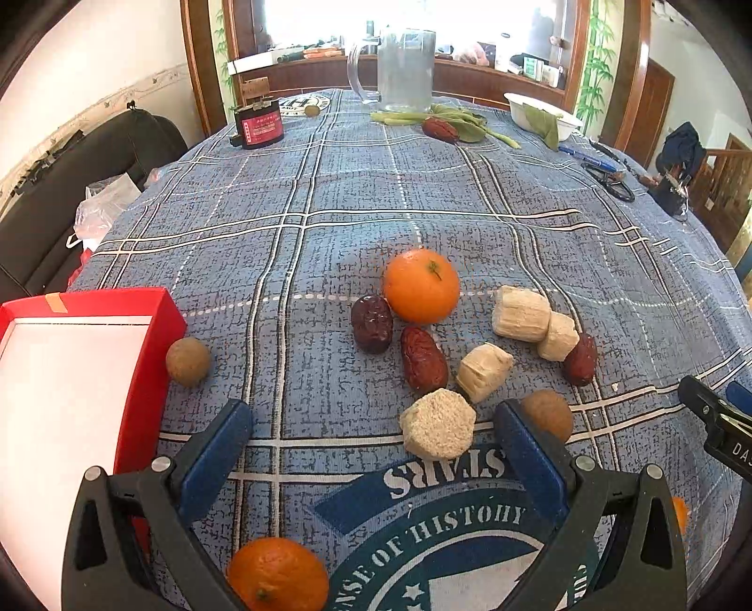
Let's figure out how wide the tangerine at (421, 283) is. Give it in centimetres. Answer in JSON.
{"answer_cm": 2.9}

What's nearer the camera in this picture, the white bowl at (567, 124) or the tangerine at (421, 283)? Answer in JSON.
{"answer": "tangerine"}

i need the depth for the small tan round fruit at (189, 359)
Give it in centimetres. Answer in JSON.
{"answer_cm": 10.1}

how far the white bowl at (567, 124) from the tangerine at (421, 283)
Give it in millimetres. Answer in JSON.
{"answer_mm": 423}

